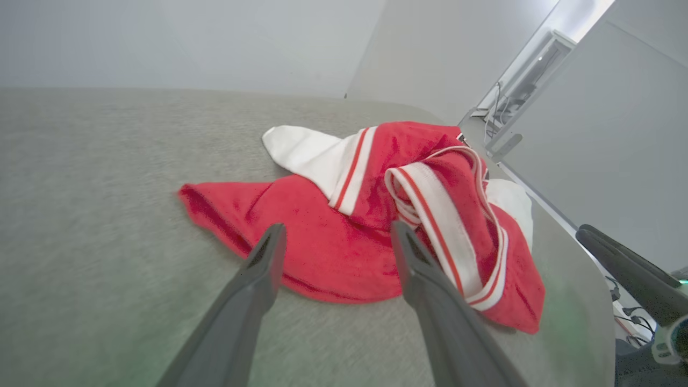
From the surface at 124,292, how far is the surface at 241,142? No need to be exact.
13cm

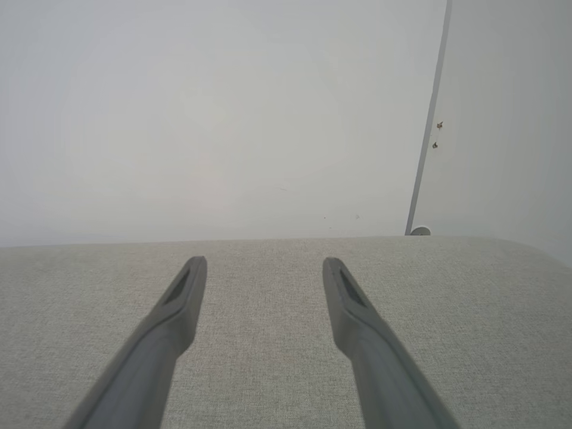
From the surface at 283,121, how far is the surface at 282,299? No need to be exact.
32cm

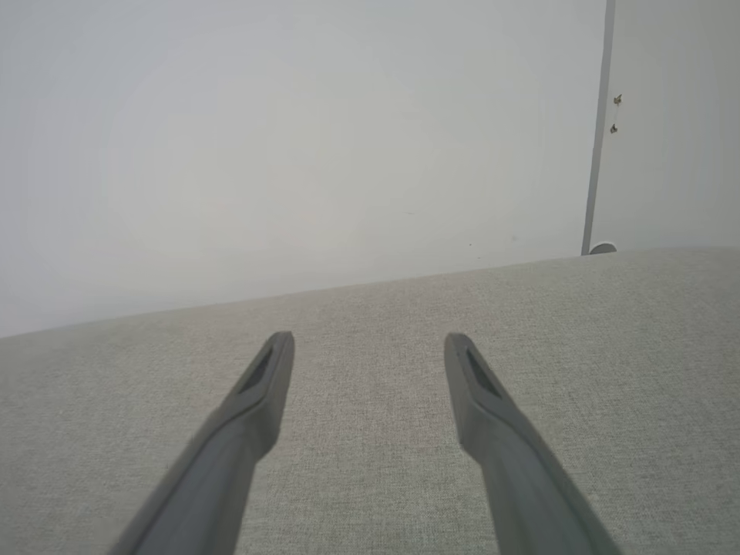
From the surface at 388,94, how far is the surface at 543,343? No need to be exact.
35cm

